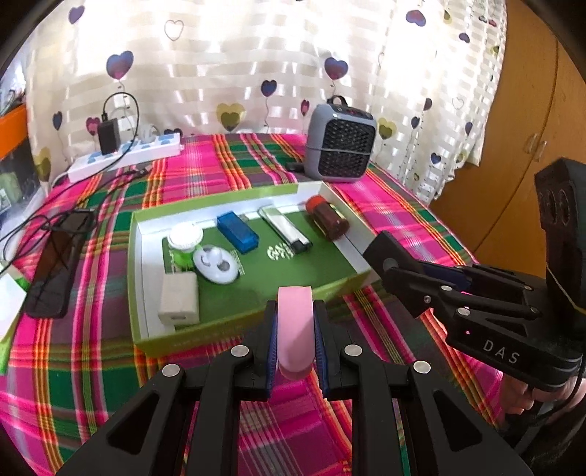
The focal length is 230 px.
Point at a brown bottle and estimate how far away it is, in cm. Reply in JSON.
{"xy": [328, 220], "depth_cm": 24.7}
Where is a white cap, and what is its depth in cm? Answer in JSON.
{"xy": [186, 235], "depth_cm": 18.7}
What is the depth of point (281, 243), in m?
0.25
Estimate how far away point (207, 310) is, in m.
0.17
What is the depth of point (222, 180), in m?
0.31
